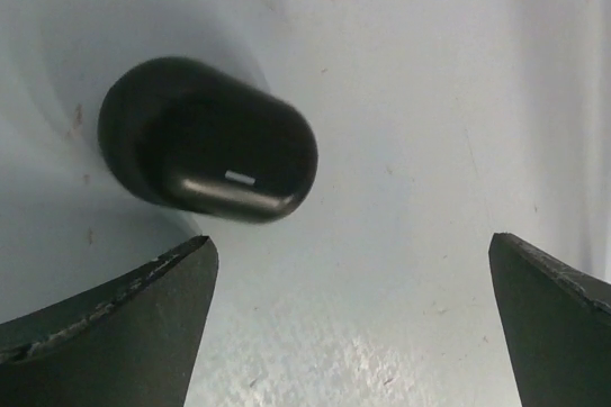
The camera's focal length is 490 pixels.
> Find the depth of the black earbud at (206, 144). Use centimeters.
Around 12.2 cm.
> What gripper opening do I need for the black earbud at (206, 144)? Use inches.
Approximately 1.5 in.
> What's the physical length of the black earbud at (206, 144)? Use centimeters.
Roughly 6.3 cm at its longest.
